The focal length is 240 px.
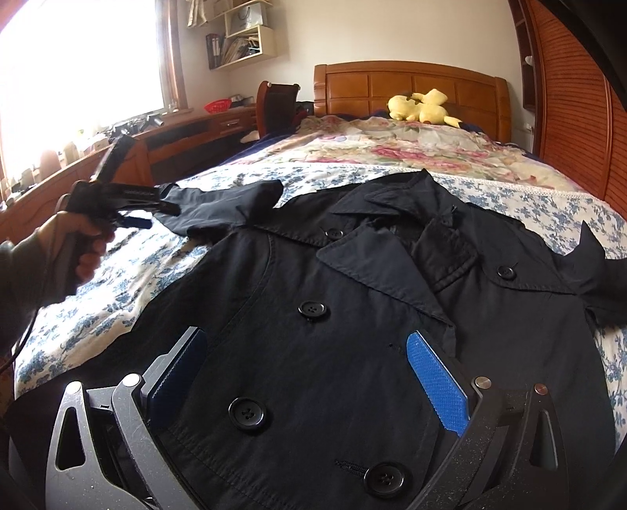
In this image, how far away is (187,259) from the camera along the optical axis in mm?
302

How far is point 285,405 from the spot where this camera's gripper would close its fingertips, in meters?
0.056

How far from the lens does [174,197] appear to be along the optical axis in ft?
1.624

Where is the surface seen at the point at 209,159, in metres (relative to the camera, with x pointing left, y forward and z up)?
(0.631, 1.380, 0.656)

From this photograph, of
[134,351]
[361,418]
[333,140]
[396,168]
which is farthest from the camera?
[333,140]

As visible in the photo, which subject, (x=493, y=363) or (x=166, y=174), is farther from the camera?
(x=166, y=174)

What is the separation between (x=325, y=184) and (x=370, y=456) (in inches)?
19.08

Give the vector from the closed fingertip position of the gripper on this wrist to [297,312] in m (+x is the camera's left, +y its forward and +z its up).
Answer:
(0.009, 0.075, -0.008)

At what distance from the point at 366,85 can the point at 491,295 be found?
1737mm

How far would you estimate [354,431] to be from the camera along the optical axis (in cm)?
11.2

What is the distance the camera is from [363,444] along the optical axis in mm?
104

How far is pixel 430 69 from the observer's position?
3.630 feet

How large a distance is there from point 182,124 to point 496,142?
1.951 m

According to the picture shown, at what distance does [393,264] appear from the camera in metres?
0.240

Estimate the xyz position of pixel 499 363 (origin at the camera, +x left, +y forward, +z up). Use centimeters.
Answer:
(-14.6, 12.6, -7.8)

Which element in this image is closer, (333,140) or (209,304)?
(209,304)

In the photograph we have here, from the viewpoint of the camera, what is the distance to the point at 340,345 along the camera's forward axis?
0.171m

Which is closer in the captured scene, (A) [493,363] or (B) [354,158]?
(A) [493,363]

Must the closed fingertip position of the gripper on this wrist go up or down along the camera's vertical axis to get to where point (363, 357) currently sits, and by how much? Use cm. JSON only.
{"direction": "down", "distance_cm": 3.3}

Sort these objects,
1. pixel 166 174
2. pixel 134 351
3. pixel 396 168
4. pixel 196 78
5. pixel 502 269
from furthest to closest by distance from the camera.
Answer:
pixel 196 78 → pixel 166 174 → pixel 396 168 → pixel 502 269 → pixel 134 351

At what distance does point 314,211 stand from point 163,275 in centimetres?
23.2

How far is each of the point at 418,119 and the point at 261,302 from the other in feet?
4.912

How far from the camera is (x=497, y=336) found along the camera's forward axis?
14.8 centimetres

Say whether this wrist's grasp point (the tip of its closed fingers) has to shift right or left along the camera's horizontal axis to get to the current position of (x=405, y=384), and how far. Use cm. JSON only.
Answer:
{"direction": "right", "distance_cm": 6.4}

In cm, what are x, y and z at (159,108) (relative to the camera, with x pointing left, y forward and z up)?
(114.4, 133.4, 118.0)

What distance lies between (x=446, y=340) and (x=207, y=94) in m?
2.252

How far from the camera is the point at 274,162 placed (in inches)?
28.58
